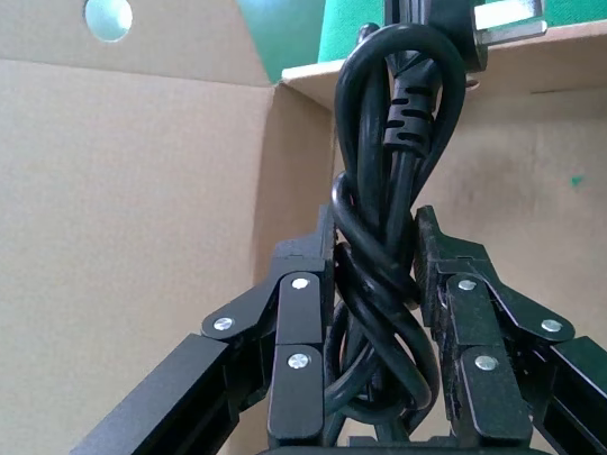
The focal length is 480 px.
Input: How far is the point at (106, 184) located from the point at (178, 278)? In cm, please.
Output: roughly 7.2 cm
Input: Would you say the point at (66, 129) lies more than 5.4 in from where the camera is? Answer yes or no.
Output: Yes
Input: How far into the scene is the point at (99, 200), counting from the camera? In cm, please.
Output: 29.8 cm or so.
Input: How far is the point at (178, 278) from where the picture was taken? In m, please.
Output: Around 0.289 m.
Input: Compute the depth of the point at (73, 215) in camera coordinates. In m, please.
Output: About 0.300 m.
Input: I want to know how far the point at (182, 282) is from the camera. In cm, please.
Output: The point at (182, 282) sits about 28.8 cm away.
